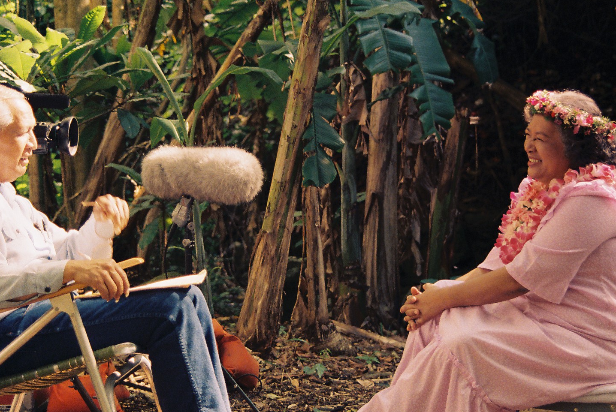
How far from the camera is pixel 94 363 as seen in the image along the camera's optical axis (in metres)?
1.62

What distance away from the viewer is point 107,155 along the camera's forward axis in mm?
4037

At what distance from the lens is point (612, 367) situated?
186cm

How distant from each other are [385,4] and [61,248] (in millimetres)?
1755

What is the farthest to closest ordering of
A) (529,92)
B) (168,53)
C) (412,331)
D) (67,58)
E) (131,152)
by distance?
(168,53)
(529,92)
(131,152)
(67,58)
(412,331)

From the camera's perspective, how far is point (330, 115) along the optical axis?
3275 mm

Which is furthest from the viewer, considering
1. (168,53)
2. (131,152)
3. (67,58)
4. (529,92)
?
(168,53)

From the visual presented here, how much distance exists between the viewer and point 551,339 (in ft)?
6.14

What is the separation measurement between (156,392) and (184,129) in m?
1.59

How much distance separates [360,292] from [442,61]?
1611 mm

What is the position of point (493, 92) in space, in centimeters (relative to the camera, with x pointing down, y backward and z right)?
(-86, -491, 141)

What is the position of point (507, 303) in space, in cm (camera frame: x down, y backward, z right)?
(31, -205, 63)

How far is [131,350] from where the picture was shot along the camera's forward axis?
170 centimetres

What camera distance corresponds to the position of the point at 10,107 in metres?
1.82

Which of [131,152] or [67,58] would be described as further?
[131,152]

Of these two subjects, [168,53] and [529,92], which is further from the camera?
[168,53]

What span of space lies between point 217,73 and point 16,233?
73.5 inches

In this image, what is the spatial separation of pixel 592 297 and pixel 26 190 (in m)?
5.04

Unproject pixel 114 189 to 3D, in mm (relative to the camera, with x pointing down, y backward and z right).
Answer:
(-121, -4544, -1396)

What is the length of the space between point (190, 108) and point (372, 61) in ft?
4.66

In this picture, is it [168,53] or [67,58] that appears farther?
[168,53]

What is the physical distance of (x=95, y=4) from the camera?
4.58 meters

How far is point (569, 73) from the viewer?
208 inches
